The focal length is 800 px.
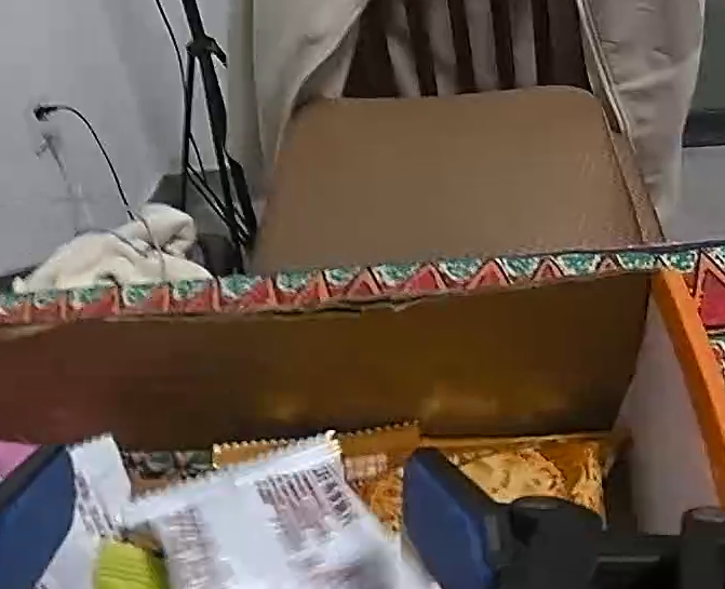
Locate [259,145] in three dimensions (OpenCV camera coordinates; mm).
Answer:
(-131, -194, 1027)

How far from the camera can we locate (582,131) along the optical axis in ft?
2.791

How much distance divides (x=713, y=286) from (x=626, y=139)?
635 millimetres

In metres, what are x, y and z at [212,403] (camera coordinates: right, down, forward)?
(-0.046, 0.034, 0.245)

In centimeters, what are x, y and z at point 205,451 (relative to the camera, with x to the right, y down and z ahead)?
(-5.1, 5.2, 25.7)

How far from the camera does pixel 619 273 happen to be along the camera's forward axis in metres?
0.208

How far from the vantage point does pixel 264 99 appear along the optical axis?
0.958m

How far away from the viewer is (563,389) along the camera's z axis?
0.760ft

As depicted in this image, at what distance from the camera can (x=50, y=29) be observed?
1381mm

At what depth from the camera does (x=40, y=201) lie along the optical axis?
1332 millimetres

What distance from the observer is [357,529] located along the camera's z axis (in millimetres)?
199

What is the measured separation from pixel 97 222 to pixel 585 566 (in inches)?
61.74

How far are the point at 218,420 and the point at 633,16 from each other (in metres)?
0.787

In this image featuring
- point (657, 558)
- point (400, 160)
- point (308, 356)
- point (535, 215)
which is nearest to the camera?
point (657, 558)

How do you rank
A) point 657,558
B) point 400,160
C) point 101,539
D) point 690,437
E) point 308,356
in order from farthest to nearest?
1. point 400,160
2. point 308,356
3. point 101,539
4. point 690,437
5. point 657,558

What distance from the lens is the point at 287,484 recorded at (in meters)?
0.213

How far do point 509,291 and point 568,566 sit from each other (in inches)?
5.29

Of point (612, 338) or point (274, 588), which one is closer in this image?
point (274, 588)

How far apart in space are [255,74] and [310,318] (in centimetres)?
78.5

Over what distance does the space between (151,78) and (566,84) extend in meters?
1.068

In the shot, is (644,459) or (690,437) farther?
(644,459)

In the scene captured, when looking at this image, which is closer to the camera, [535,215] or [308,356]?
[308,356]

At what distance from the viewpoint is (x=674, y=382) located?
19.2 cm
